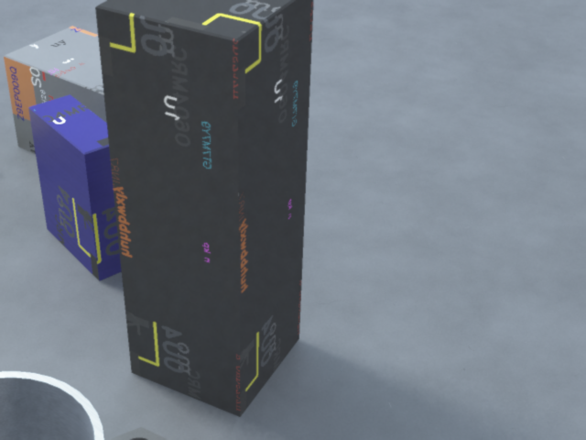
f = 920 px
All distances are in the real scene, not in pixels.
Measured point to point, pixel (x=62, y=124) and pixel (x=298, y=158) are 0.160 m apart.
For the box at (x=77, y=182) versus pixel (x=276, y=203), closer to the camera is pixel (x=276, y=203).
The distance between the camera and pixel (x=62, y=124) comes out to 0.517 m.
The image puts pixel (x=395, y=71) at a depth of 0.787 m.
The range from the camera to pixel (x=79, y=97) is 0.598 m.
